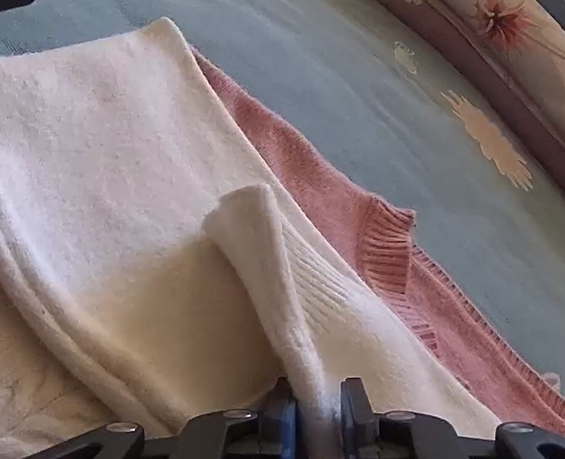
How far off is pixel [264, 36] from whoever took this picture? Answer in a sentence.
The estimated depth of pixel [264, 36] from the camera is 0.361 m.
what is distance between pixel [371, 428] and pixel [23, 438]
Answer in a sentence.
In the real scene, pixel [371, 428] and pixel [23, 438] are separated by 0.080 m, point to point.
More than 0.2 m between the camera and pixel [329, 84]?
yes
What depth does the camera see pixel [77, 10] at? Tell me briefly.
The scene depth at pixel [77, 10] is 0.247 m.
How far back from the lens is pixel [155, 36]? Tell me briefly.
The z-distance from the camera to pixel [155, 36] is 0.240 m.
